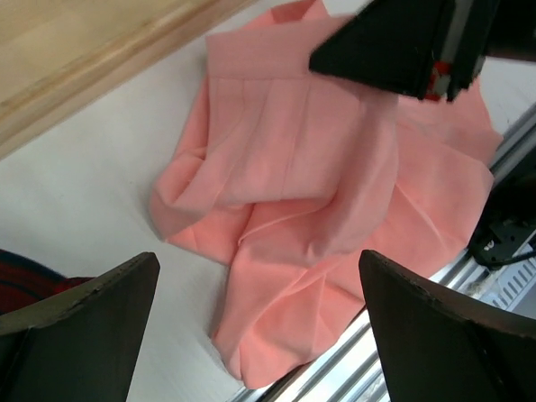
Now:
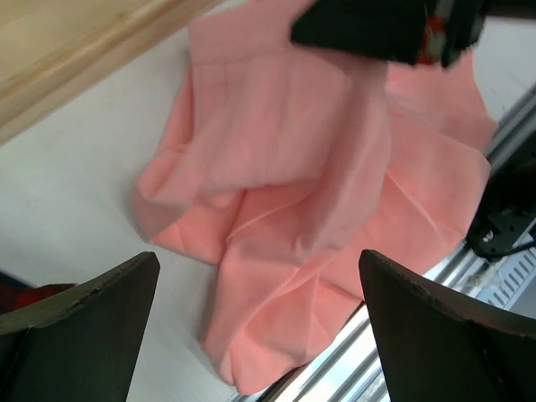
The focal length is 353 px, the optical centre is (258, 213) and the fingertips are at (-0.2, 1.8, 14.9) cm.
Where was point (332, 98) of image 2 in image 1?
[347, 123]
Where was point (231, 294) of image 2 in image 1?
[241, 293]
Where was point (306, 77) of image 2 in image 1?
[323, 103]
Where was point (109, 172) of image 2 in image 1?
[128, 173]
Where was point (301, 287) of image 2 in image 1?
[308, 288]
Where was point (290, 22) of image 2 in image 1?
[310, 51]
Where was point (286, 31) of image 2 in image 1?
[304, 58]
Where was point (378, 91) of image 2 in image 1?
[389, 115]
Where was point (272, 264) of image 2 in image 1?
[282, 266]
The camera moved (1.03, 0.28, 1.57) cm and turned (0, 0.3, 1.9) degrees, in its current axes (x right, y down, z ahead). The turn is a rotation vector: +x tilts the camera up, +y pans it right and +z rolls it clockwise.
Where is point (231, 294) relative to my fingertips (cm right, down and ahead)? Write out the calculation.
Same point in image 1: (241, 293)
Lens distortion: small, but the parallax is too slight for a reliable depth
Estimated depth: about 32.5 cm
Right of the camera = (x - centre x) * depth / focal length = (231 - 258) * 32.5 / 353 = -2.5 cm
Down from the camera = (y - centre y) * depth / focal length = (294 - 213) * 32.5 / 353 = 7.5 cm
Offset = (right, down, depth) - fingertips = (-2.5, 7.5, 32.5) - (-0.2, 1.8, 14.9) = (-2.3, 5.7, 17.6) cm
Would the fingertips close on that exact spot? no
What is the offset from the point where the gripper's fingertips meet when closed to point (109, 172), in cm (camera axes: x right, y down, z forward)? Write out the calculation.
Same point in image 1: (128, 173)
Lens distortion: small
With the camera's turn undone = (128, 173) rotated by (0, -0.3, -1.9) degrees = (125, 177)
Shift in x = 125 - 109 = 16 px
Pixels from centre = 125 - 258 = -133 px
Depth = (focal length * move right - pixels from centre * move ahead) / shift = (353 * 1.03 - (-133) * 1.57) / 16 = (363.59 - (-208.81)) / 16 = 572.4 / 16 = 35.8 cm
Right of the camera = (x - centre x) * depth / focal length = (109 - 258) * 35.8 / 353 = -15.1 cm
Down from the camera = (y - centre y) * depth / focal length = (172 - 213) * 35.8 / 353 = -4.2 cm
Offset = (right, down, depth) - fingertips = (-15.1, -4.2, 35.8) - (-0.2, 1.8, 14.9) = (-14.9, -6.0, 20.9) cm
Would the fingertips close on that exact spot? no
